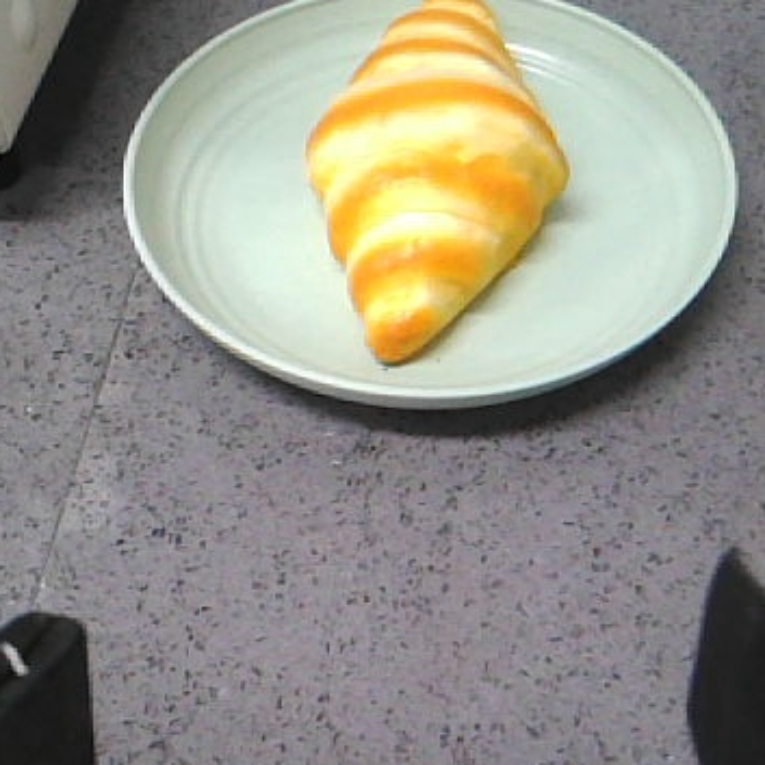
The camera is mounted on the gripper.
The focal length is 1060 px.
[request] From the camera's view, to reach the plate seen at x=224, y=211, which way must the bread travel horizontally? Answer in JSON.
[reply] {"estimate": "left"}
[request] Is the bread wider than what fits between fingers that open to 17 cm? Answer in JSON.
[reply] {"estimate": false}
